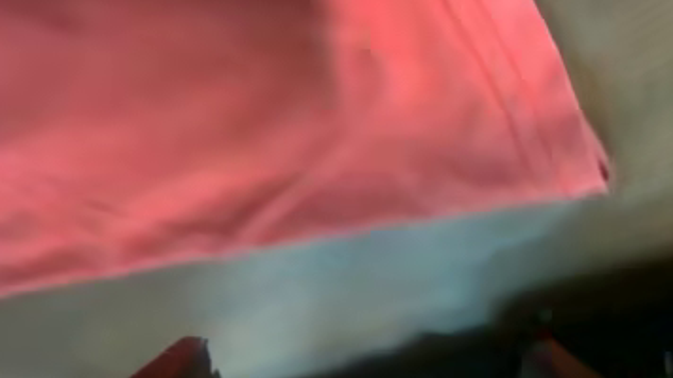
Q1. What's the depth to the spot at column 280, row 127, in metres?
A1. 0.180

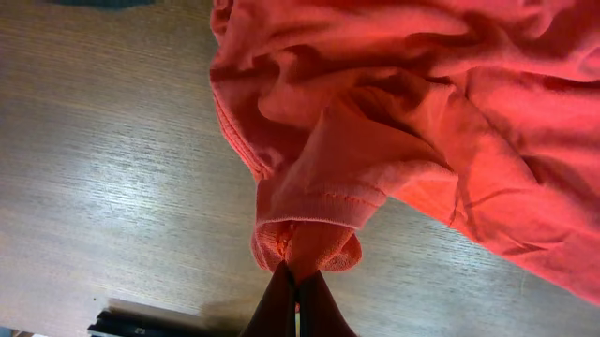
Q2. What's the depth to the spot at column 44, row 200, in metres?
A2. 0.261

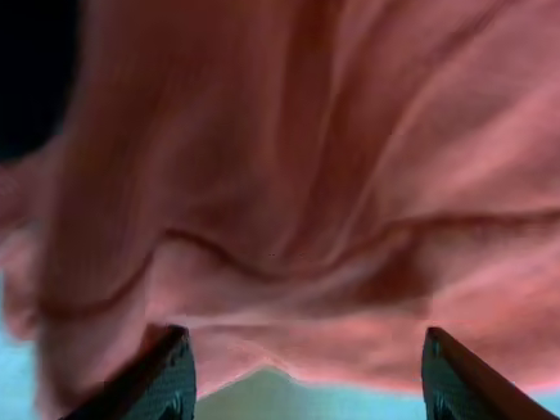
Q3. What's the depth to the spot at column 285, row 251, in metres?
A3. 0.099

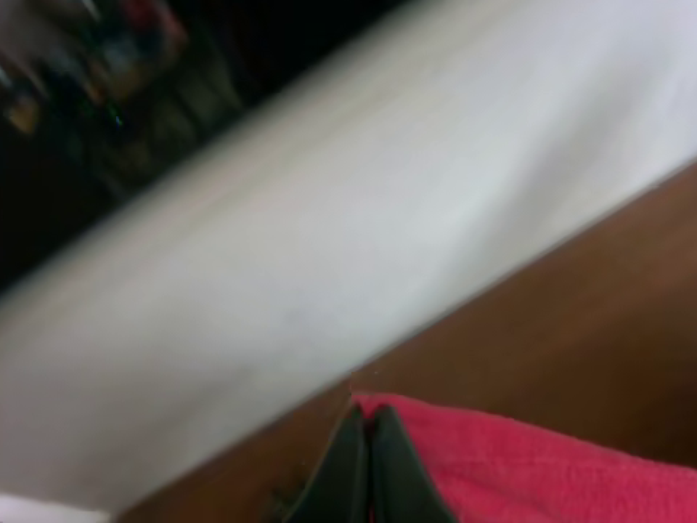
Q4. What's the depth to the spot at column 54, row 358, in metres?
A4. 0.551

